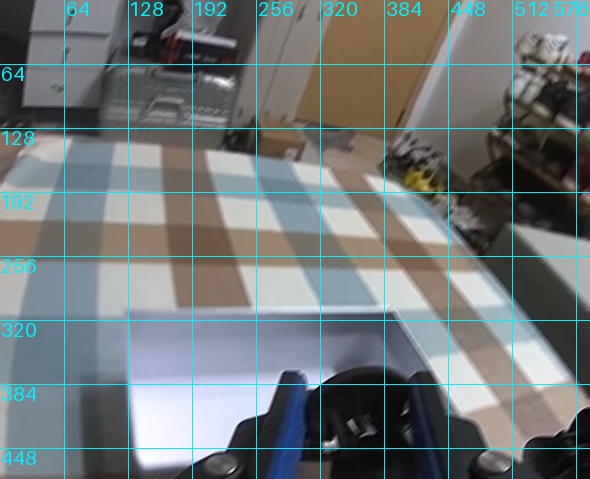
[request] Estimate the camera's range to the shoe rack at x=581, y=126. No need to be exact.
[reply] ~1.25 metres
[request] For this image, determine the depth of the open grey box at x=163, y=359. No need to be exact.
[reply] ~0.25 metres
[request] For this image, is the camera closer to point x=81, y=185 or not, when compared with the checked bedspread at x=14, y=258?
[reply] no
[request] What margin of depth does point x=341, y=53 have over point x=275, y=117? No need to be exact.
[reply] ~0.43 metres
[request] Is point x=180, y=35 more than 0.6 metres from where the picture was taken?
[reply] yes
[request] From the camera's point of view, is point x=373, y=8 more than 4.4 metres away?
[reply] no
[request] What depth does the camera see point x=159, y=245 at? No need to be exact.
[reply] ~0.38 metres
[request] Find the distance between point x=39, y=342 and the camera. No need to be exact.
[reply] ~0.25 metres
